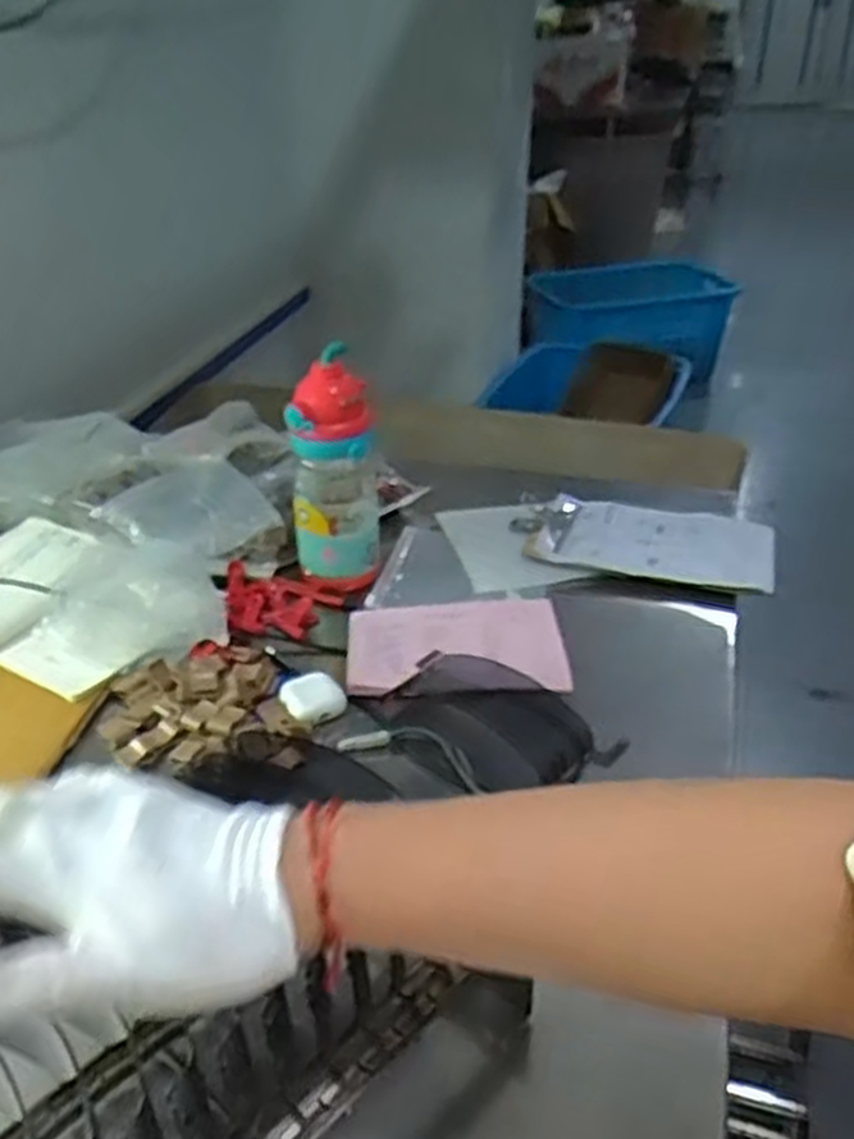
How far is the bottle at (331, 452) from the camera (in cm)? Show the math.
Endpoints: (331, 343), (353, 590)
Physical size ≈ 22.2 cm
Apparent size = √((353 − 331)² + (590 − 343)²) = 248 px
Focal length ≈ 990 px
Distance = focal length × physical size / apparent size = 990 × 22.2 / 248 = 88.6 cm
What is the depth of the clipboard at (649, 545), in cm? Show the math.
Endpoints: (530, 521), (776, 560)
Physical size ≈ 23.6 cm
Apparent size = √((776 − 530)² + (560 − 521)²) = 249 px
Distance = focal length × physical size / apparent size = 990 × 23.6 / 249 = 93.8 cm
